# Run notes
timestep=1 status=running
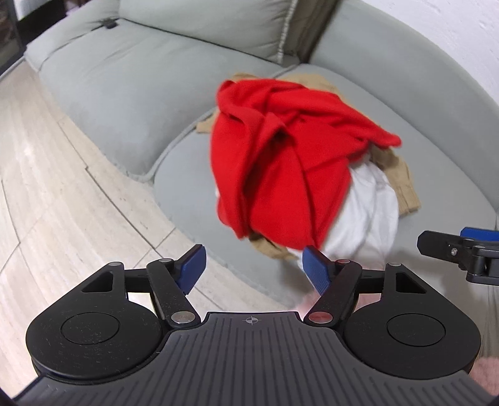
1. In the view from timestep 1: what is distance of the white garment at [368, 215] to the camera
27 cm
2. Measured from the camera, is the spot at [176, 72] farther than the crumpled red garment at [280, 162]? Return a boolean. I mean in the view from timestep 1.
true
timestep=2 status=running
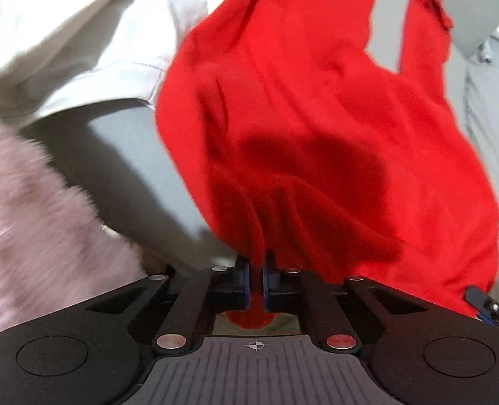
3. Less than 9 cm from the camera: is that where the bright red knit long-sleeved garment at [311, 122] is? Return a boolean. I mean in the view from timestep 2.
false
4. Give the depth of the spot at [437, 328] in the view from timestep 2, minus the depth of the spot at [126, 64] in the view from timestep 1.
-40 cm
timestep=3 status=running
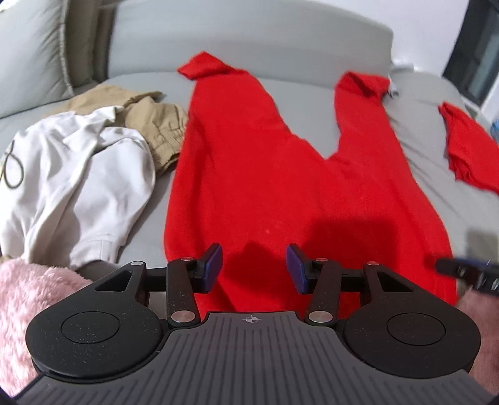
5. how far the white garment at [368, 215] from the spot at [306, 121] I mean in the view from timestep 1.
14 cm
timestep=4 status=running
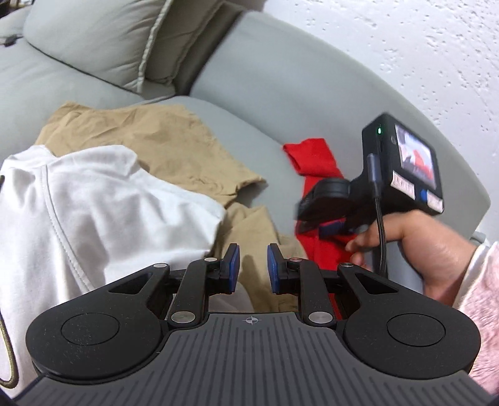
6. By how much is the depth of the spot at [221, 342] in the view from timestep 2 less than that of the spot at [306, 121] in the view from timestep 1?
18 cm
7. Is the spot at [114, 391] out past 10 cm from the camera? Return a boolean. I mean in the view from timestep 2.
false
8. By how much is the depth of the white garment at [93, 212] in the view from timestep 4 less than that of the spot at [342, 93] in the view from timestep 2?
12 cm
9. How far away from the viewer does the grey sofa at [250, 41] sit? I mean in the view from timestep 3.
53 cm
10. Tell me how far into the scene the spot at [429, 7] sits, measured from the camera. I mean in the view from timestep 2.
44 cm
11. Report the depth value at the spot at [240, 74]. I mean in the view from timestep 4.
49 cm
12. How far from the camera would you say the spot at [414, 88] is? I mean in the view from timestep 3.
52 cm
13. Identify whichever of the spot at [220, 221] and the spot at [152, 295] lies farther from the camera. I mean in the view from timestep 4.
the spot at [220, 221]
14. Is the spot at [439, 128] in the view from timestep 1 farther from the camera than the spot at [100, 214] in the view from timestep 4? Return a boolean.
true
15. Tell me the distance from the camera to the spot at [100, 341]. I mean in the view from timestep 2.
6 cm
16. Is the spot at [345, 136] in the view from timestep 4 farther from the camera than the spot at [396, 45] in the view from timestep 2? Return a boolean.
true
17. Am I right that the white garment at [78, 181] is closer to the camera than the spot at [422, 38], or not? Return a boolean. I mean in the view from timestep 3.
true
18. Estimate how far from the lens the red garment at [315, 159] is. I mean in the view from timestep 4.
44 cm
